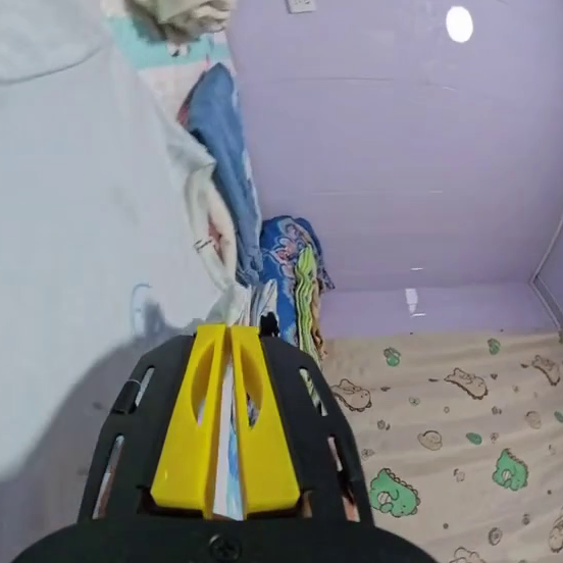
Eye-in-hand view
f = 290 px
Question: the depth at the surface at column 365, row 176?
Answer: That's 1532 mm.

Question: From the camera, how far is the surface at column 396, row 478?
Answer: Close to 1084 mm.

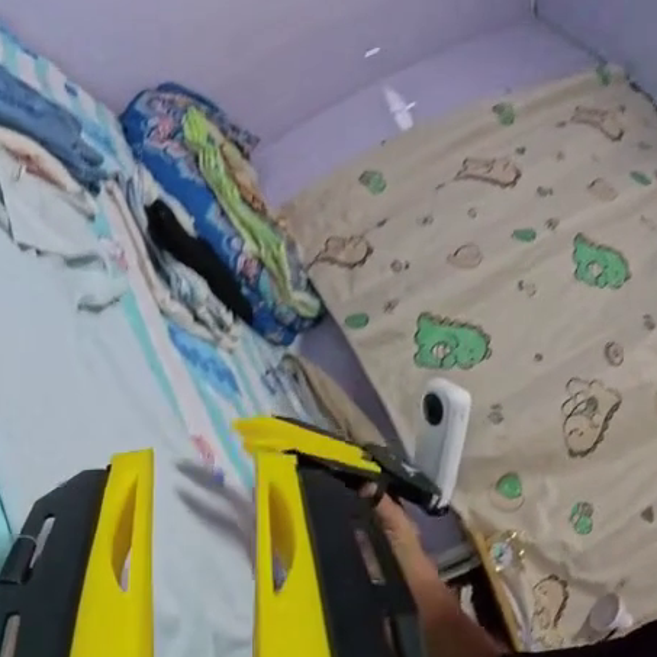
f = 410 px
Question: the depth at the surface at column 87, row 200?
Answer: That's 623 mm.

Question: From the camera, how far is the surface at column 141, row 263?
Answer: Close to 743 mm.

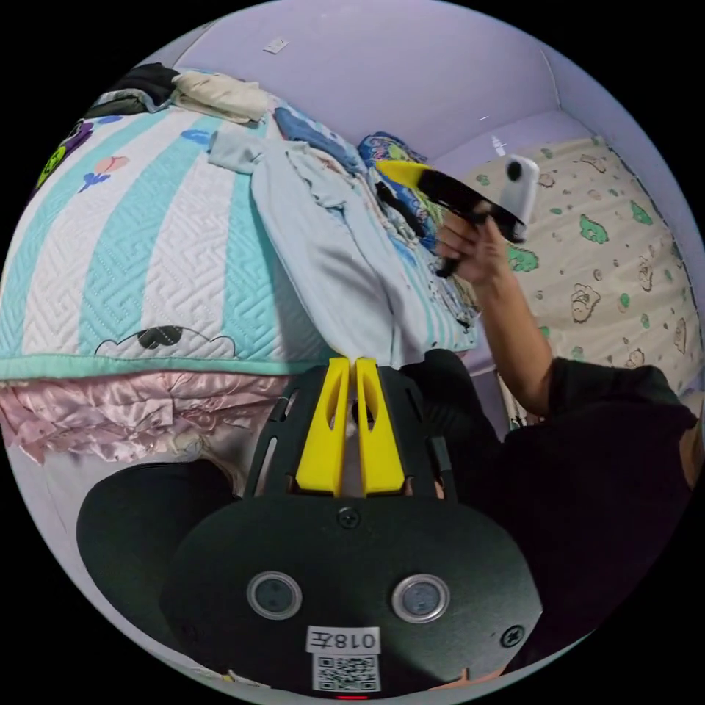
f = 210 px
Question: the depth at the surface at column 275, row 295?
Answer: That's 253 mm.

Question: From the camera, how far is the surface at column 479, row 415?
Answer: Close to 501 mm.

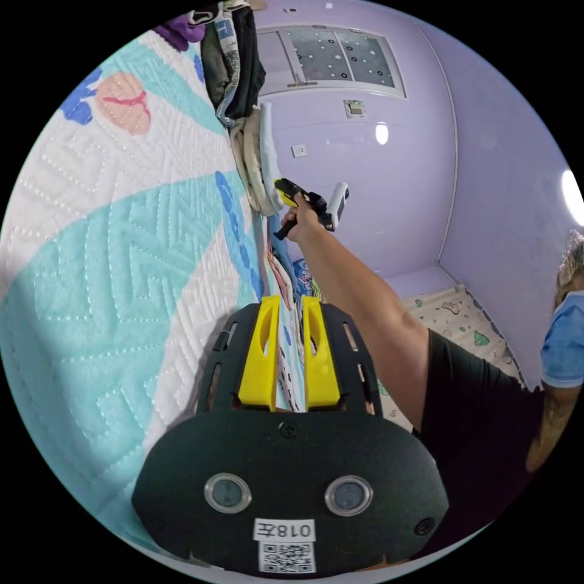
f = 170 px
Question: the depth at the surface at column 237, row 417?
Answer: That's 49 mm.

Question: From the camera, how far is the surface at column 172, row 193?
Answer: Close to 100 mm.

